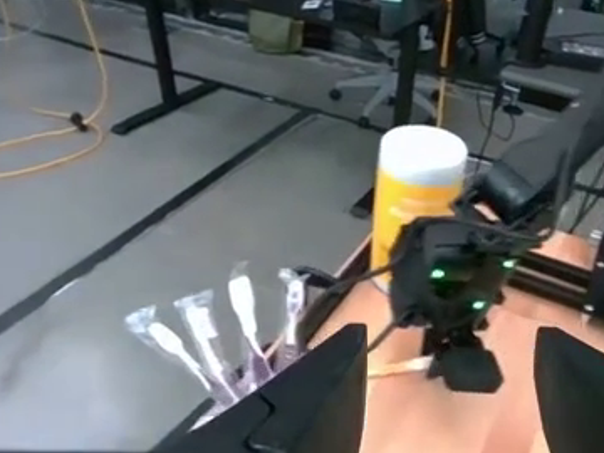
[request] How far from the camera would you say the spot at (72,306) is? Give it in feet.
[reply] 6.4 ft
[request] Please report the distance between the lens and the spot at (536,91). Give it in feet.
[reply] 3.4 ft
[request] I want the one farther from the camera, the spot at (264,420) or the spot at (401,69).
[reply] The spot at (401,69)
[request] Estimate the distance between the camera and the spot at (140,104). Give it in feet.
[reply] 10.4 ft
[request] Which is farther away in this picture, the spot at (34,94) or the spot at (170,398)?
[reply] The spot at (34,94)
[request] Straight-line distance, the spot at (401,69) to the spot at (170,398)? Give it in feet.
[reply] 5.1 ft
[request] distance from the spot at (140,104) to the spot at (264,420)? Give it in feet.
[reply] 10.8 ft
